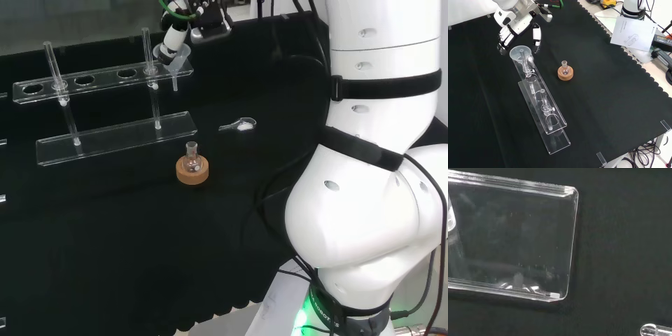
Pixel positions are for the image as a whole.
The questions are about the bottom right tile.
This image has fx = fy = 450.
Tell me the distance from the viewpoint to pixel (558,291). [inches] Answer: 13.3
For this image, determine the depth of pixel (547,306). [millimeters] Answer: 333
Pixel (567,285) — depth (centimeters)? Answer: 33.8
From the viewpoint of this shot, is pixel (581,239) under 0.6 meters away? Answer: yes
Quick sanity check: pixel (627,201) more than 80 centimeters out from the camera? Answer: no
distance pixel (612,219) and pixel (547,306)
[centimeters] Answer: 9.0
